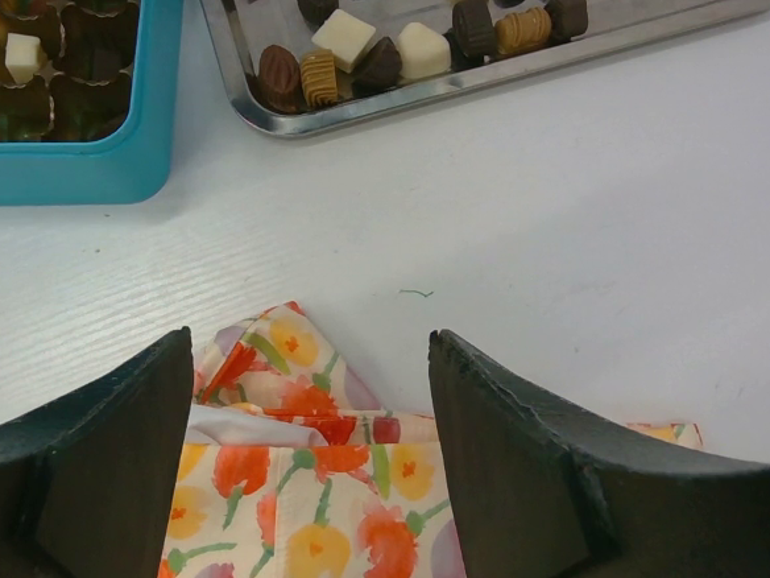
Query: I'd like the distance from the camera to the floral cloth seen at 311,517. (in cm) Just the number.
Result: 24.4
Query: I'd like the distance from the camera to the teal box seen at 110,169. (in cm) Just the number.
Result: 27.5
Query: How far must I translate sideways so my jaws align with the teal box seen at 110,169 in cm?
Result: left 9.8
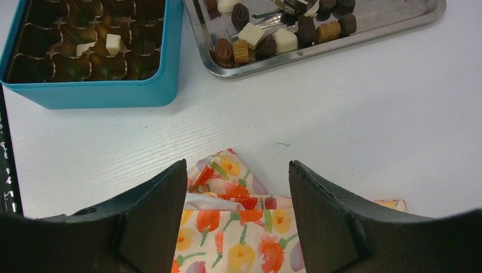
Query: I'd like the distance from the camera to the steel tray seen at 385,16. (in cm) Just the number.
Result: 34.6
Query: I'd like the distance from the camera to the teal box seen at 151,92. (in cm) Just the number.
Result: 27.8
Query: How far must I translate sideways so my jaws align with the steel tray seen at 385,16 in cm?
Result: right 20.8
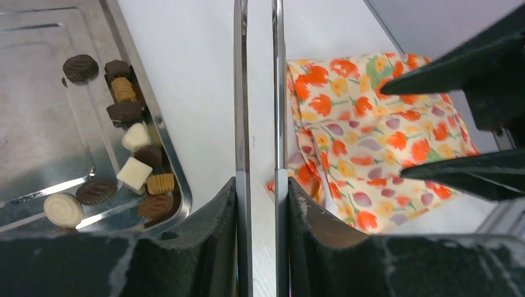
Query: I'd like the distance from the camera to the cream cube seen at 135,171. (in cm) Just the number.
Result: 28.7
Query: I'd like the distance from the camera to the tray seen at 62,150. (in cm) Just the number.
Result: 28.6
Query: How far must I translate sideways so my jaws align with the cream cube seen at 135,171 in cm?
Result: left 13.8
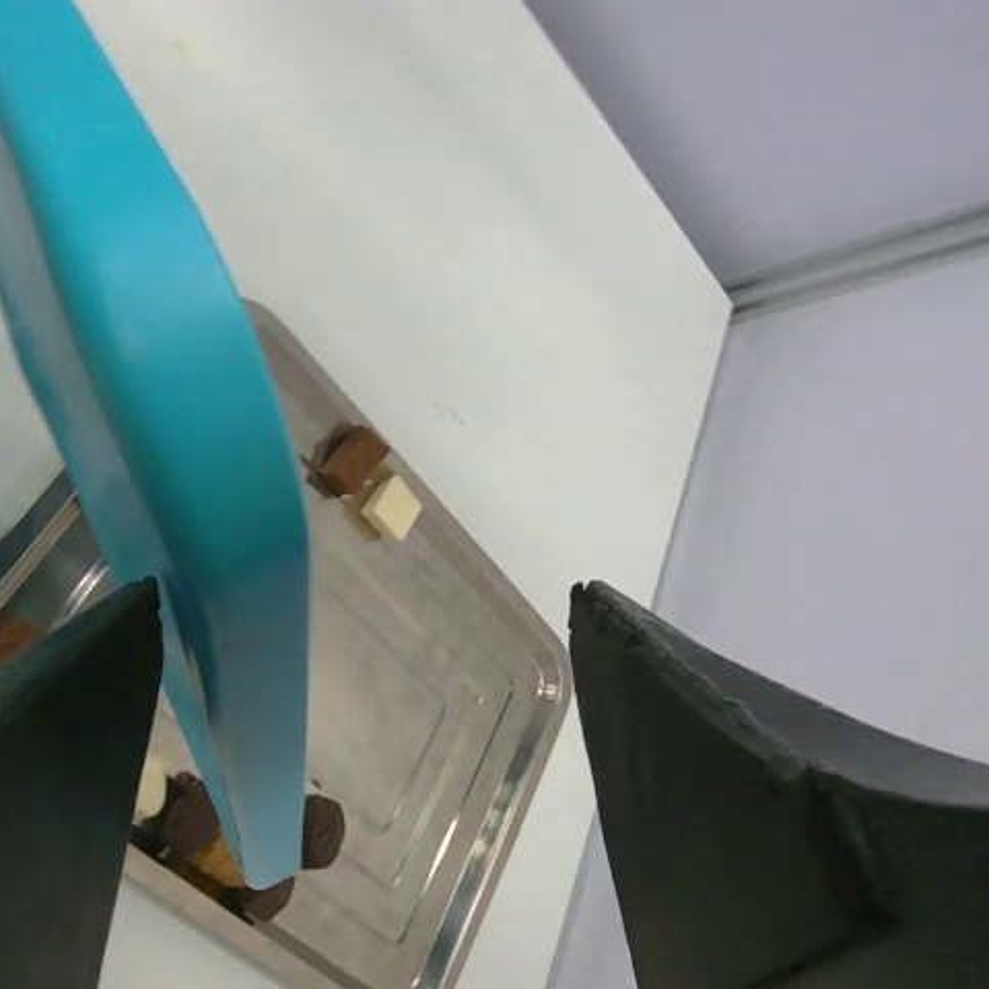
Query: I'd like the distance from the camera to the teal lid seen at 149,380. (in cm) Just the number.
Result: 7.9
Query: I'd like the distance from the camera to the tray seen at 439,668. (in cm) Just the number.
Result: 52.9
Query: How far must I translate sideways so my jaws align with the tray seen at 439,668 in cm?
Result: right 4.1
